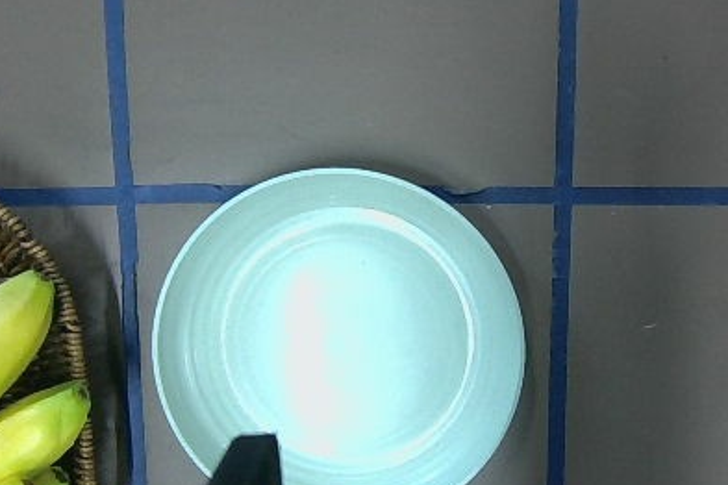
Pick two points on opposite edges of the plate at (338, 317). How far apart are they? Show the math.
Physical size ≈ 19.6 cm
Edges: (180, 253), (501, 439)
Size in pixels = √((501 - 180)² + (439 - 253)²) = 371 px
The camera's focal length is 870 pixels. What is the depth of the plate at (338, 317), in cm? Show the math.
Depth = focal length × physical size / size in pixels = 870 × 19.6 / 371 = 46.0 cm
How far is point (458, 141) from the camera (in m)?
0.465
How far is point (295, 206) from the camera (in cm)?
45.5
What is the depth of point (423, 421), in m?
0.479
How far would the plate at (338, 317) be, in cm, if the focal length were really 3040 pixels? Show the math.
Depth = focal length × physical size / size in pixels = 3040 × 19.6 / 371 = 160.6 cm
